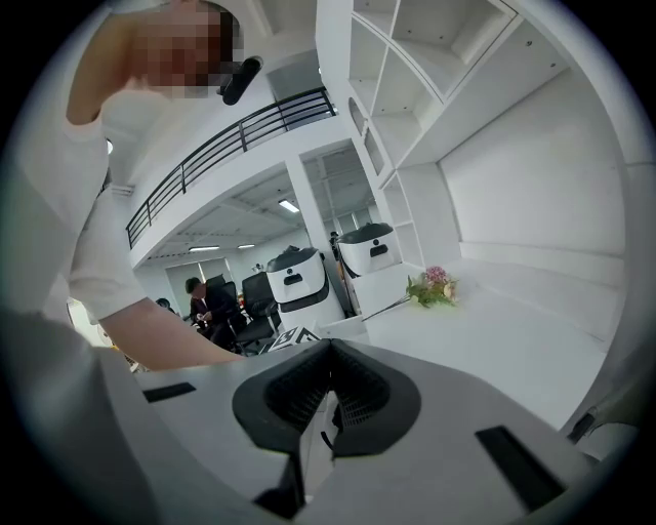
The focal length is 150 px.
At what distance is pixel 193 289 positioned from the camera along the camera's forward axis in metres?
1.330

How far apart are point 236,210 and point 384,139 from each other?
3.346 metres

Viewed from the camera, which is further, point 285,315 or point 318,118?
point 318,118

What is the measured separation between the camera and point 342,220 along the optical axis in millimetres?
5720

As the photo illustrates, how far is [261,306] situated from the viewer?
1739 mm

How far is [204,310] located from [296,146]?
7.953 ft

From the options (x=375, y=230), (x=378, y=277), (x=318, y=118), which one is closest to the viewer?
(x=378, y=277)

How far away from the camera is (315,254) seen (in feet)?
4.611

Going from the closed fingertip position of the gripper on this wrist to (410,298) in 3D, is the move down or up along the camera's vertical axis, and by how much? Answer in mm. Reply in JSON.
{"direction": "down", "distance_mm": 55}

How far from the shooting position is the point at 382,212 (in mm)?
1740

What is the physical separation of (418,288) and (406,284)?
204 mm

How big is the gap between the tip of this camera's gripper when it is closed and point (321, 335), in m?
0.558

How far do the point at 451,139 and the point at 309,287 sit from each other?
129.7 cm

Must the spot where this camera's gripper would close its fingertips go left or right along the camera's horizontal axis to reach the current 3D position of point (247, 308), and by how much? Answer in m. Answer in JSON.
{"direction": "left", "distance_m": 1.042}

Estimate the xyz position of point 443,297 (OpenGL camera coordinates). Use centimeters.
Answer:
(32.1, -10.0, -37.7)

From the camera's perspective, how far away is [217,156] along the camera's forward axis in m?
2.101

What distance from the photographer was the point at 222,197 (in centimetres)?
215.7

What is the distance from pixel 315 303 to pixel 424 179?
1.183 metres

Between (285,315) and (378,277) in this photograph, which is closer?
(378,277)

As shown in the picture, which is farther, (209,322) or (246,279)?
(246,279)

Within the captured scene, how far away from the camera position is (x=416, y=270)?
0.743 metres

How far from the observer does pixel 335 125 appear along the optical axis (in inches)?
69.72

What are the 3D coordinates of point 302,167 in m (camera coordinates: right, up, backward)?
(-0.374, 1.299, -1.902)

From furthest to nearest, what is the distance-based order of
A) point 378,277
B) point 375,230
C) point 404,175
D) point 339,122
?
point 339,122
point 375,230
point 378,277
point 404,175

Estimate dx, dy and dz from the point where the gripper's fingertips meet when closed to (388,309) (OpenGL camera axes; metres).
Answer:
(0.197, -0.097, -0.364)

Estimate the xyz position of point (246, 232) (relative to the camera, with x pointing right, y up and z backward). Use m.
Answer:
(-2.817, 1.024, -4.782)

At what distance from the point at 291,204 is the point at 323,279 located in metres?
2.787
